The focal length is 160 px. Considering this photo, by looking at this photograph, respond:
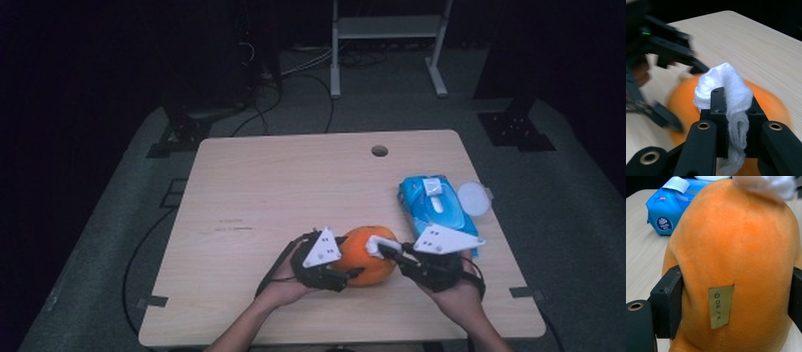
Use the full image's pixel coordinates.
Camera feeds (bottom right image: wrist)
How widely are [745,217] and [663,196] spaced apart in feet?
0.86

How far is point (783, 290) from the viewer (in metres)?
0.08

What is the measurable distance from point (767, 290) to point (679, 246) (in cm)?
5.0

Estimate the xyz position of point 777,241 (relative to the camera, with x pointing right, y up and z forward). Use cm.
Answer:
(3.0, 1.1, 7.4)

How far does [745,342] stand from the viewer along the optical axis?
0.258ft

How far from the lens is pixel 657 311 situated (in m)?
0.07

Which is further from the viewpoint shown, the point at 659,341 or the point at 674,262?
the point at 659,341

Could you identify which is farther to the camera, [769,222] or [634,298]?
[634,298]

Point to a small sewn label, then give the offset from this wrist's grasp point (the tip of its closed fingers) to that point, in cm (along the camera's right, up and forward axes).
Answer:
(721, 306), offset (-1.0, -1.2, -3.8)

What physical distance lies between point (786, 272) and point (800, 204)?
12.94 inches

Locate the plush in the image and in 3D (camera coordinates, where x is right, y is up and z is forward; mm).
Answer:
(736, 249), at (10, 6, 72)

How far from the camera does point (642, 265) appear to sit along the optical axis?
0.28m

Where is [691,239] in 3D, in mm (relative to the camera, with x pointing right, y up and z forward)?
(-11, 12, 80)

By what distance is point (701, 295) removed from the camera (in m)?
0.08

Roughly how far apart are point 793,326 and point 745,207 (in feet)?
0.49

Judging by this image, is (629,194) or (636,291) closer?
(636,291)

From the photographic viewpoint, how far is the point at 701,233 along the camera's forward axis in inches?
3.02

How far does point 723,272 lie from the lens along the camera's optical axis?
73 millimetres

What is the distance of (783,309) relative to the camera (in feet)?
0.27
